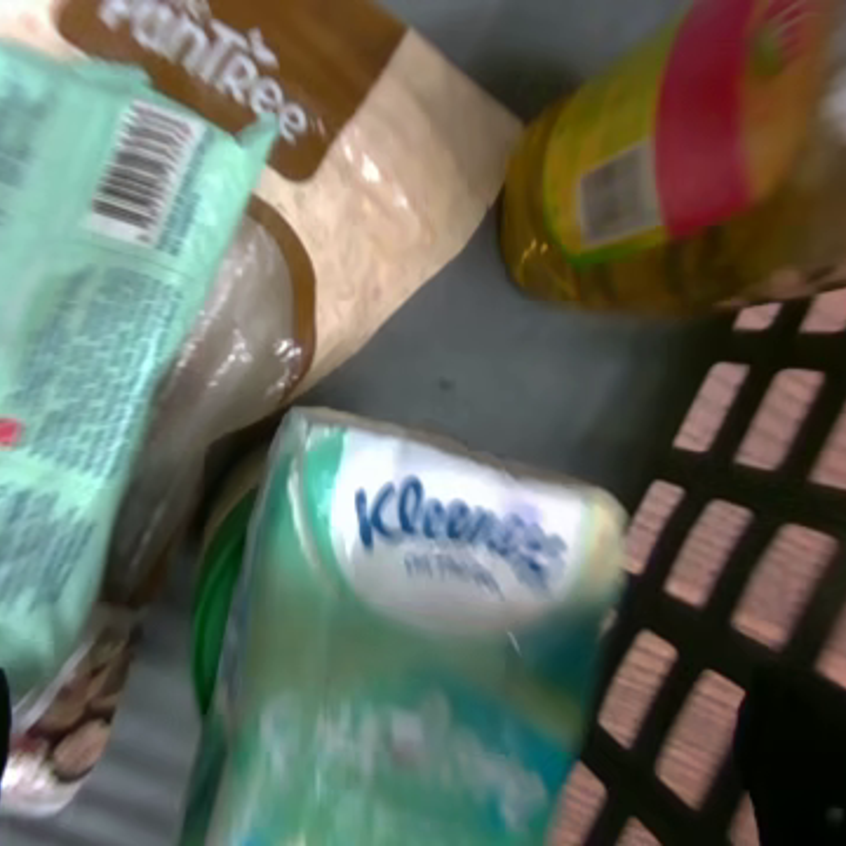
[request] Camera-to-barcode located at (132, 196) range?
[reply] 0.153 metres
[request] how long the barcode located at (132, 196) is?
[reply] 0.029 metres
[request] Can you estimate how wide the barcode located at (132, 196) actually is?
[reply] 0.014 metres
